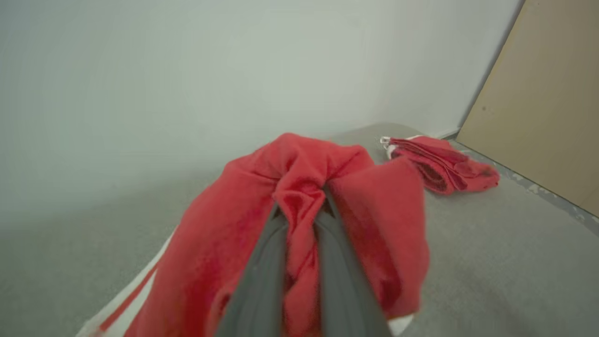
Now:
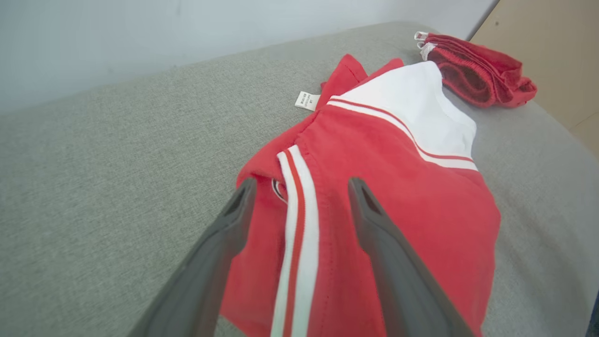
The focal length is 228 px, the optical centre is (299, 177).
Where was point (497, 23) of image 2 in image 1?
[484, 109]
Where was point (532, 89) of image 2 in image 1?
[494, 174]
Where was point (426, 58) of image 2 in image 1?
[390, 156]
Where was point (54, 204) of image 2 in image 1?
[79, 282]
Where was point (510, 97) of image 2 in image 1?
[465, 185]
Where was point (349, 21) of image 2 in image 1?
[340, 124]
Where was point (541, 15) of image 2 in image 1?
[524, 98]
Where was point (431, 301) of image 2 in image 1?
on the gripper
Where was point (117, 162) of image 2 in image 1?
[130, 251]
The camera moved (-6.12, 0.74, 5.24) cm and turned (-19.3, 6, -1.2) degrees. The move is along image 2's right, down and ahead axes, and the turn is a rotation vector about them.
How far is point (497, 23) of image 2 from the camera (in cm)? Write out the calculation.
In image 1: (484, 109)
Lens distortion: too large to triangulate
Depth by eye ≈ 89.7 cm
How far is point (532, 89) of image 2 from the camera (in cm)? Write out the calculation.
In image 1: (494, 174)
Lens distortion: too large to triangulate
Depth by eye ≈ 30.6 cm
